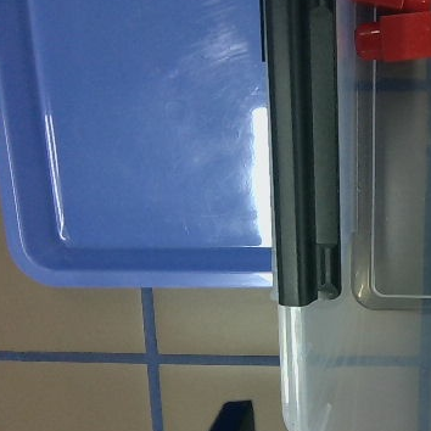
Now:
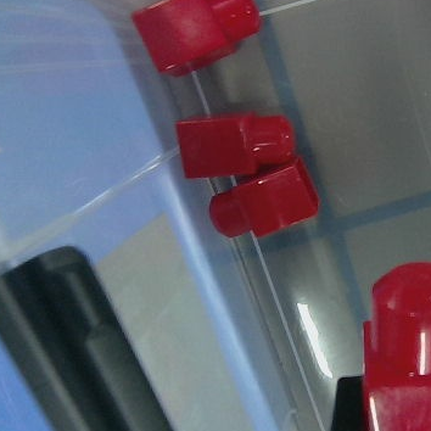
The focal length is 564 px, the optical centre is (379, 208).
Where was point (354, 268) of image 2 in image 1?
out of view
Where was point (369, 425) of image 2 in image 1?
moved
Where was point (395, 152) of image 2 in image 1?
out of view
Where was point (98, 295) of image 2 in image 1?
out of view
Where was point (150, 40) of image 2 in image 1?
out of view
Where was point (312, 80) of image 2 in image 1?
out of view
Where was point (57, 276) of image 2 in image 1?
out of view
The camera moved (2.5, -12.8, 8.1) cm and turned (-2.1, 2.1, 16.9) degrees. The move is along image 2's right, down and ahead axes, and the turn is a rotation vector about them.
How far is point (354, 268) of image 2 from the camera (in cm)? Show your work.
Match in image 1: out of view, so can't triangulate
Depth by eye ≈ 35.8 cm
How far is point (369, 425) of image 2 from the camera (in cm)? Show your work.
Match in image 1: it moved, so can't triangulate
Depth by eye ≈ 13.5 cm
